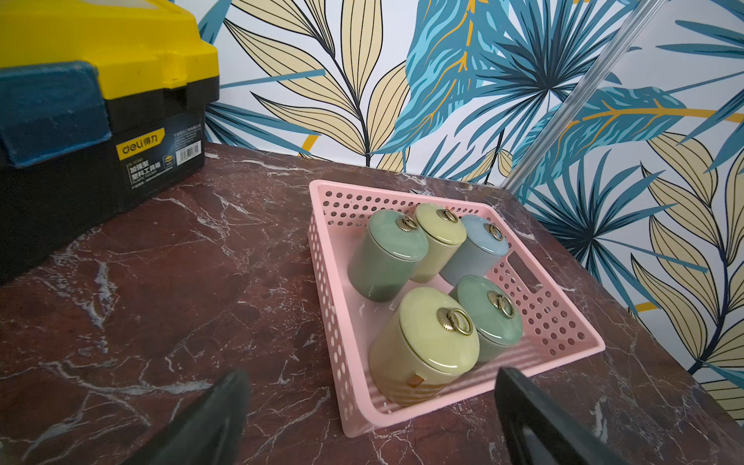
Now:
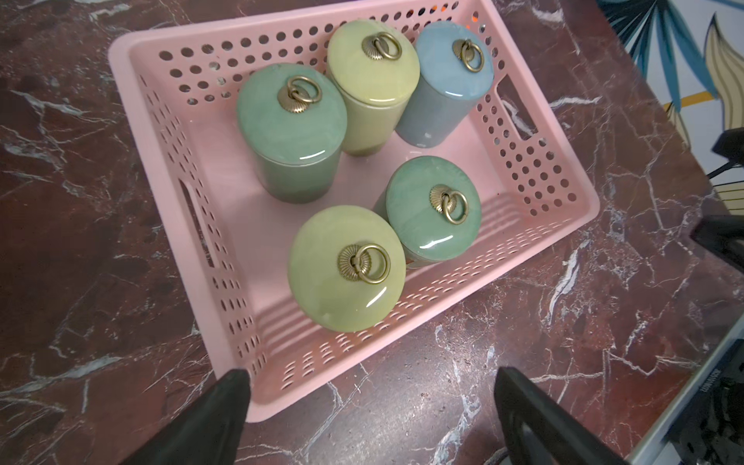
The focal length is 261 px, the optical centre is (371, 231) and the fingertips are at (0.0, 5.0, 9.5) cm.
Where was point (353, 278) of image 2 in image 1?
[449, 327]
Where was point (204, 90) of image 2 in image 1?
[340, 217]
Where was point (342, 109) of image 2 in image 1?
[426, 238]
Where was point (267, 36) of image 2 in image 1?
[380, 199]
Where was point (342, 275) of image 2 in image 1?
[441, 324]
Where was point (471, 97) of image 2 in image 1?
[497, 254]
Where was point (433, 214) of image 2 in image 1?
[492, 308]
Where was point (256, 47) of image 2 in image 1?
[372, 203]
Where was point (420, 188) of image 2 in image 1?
[480, 290]
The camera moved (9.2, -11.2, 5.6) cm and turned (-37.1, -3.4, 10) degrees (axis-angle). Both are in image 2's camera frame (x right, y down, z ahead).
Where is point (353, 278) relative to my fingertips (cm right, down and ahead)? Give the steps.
Match in image 1: (449, 327)
Lens distortion: small
Corrected for the turn = (449, 327) rotated by (37.1, 3.4, -10) degrees = (467, 136)
Shift in y = 136 - 278 = -142 px
Pixels from centre = 136 - 231 = -95 px
Depth = (focal length * move down - pixels from centre * move ahead) / shift = (261 * (-11.2) - (-95) * 5.6) / (-142) = (-2923.2 - (-532)) / (-142) = -2391.2 / (-142) = 16.8 cm
Right of the camera ≈ -1.2 cm
Down from the camera ≈ 2.8 cm
Offset = (right, down, depth) - fingertips = (-1.2, 2.8, 16.8) - (0.0, 5.0, 9.5) = (-1.2, -2.2, 7.3) cm
Between the fingers? no
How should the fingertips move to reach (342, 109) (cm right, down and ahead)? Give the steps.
Match in image 1: (426, 238)
Lens distortion: small
Corrected for the turn = (426, 238) rotated by (37.1, 3.4, -10) degrees = (441, 28)
Shift in x = 441 - 342 = 99 px
Pixels from centre = 441 - 371 = 70 px
Depth = (focal length * move right - pixels from centre * move ahead) / shift = (261 * 9.2 - 70 * 5.6) / 99 = (2401.2 - 392) / 99 = 2009.2 / 99 = 20.3 cm
Right of the camera ≈ -2.3 cm
Down from the camera ≈ -8.9 cm
Offset = (right, down, depth) - fingertips = (-2.3, -8.9, 20.3) - (0.0, 5.0, 9.5) = (-2.3, -13.9, 10.8) cm
Between the fingers? no
